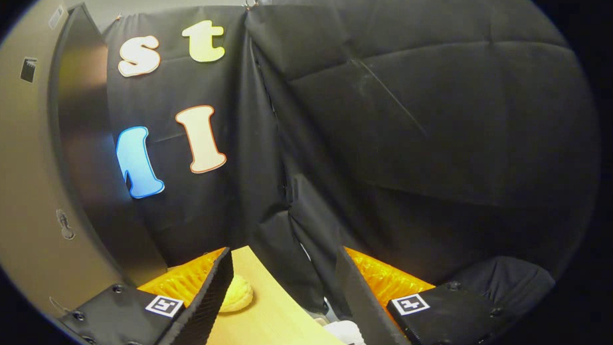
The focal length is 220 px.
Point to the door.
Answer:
(16,197)

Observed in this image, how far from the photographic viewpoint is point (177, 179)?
754 mm

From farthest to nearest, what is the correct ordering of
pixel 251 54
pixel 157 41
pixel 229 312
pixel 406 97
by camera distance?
pixel 251 54 → pixel 157 41 → pixel 229 312 → pixel 406 97

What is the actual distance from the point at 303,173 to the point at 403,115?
629 millimetres

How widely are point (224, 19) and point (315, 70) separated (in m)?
0.767

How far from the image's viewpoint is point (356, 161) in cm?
57.7

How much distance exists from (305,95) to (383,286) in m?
0.659

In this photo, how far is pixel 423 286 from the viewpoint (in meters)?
0.085

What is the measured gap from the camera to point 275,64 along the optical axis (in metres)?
0.740

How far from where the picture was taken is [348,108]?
51.8cm

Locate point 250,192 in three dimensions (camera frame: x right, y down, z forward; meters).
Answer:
(-0.270, 0.112, 0.997)

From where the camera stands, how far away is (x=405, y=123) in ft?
1.299

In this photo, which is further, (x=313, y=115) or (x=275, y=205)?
(x=275, y=205)

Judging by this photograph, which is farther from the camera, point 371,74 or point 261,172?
point 261,172

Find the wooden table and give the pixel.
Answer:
[269,344]

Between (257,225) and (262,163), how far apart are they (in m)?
0.360

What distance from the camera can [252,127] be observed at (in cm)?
96.3

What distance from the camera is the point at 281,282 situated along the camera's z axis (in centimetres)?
106.4

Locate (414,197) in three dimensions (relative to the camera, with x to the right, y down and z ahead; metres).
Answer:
(0.261, 0.069, 0.461)
